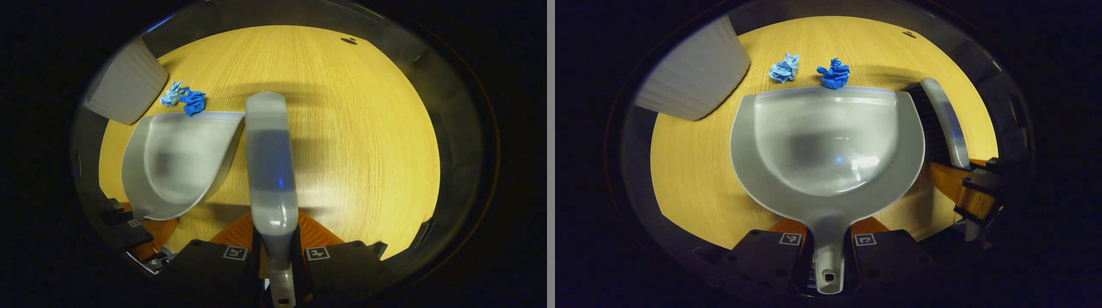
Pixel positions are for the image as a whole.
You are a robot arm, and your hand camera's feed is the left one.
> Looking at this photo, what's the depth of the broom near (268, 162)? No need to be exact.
10 cm.
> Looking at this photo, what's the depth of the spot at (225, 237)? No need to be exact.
8 cm.
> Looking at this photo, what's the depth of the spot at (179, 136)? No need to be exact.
16 cm.
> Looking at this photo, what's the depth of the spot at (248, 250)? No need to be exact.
6 cm.
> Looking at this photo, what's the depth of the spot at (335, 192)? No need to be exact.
14 cm.
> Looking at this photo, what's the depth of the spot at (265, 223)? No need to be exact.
9 cm.
